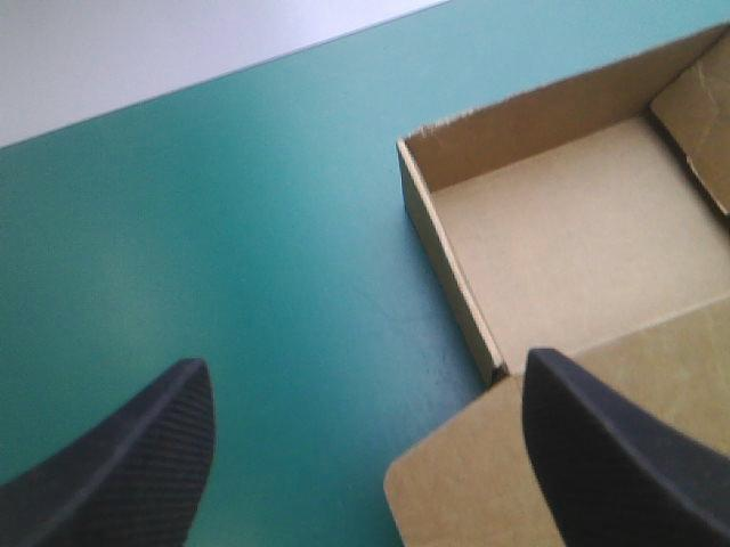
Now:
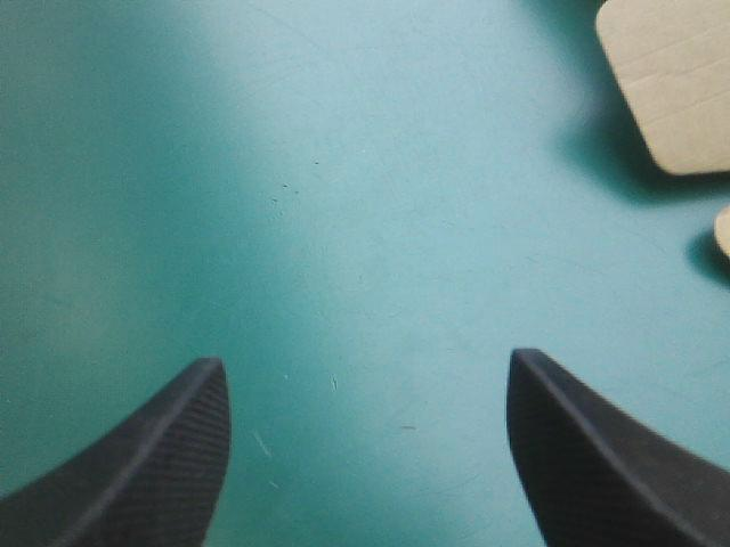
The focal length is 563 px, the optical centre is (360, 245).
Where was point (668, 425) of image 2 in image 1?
out of view
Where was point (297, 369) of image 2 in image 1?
out of view
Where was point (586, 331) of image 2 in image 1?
out of view
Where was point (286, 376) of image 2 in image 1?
out of view
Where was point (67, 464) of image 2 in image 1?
on the gripper
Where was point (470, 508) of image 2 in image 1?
out of view
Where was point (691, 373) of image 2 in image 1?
out of view
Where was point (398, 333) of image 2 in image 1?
out of view
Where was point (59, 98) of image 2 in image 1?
[138, 365]
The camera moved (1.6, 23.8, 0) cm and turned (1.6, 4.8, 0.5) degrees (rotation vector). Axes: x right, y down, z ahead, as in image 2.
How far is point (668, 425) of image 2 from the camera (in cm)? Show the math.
Match in image 1: out of view, so can't triangulate
Depth ≈ 32.8 cm
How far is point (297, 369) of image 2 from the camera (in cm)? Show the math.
Match in image 1: out of view, so can't triangulate
Depth ≈ 35.6 cm
